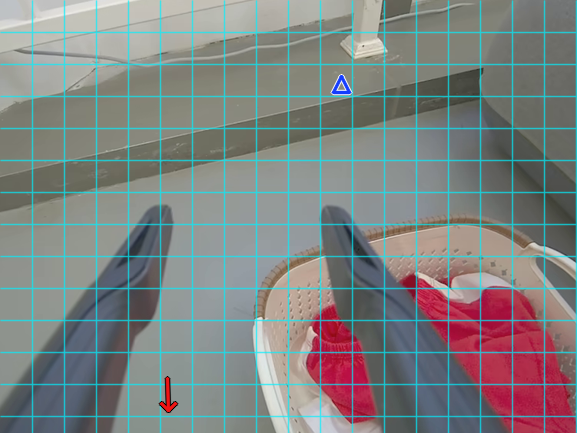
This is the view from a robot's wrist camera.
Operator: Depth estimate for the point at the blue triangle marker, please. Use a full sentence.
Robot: Measured from the camera, the point at the blue triangle marker is 707 mm away.
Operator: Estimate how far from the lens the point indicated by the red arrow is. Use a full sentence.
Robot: The depth of the point indicated by the red arrow is 428 mm.
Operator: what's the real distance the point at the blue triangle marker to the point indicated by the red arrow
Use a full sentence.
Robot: The estimated distance from the point indicated by the red arrow to the point at the blue triangle marker is 597 mm.
